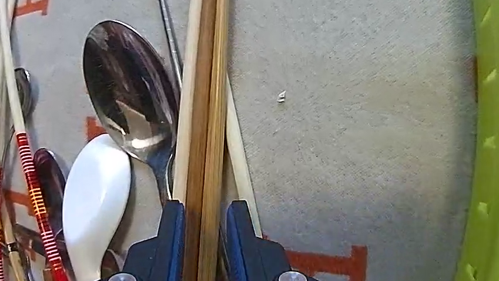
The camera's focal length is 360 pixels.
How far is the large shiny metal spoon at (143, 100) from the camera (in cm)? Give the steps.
True span: about 3.6 cm
Endpoints: (107, 130), (171, 78)
Apparent span = sqrt((171 - 107)^2 + (130 - 78)^2) = 82 px
Distance from the camera = focal length * true span / apparent span = 360 * 3.6 / 82 = 15.8 cm
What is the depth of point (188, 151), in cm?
13.8
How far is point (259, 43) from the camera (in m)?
0.14
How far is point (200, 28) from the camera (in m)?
0.14
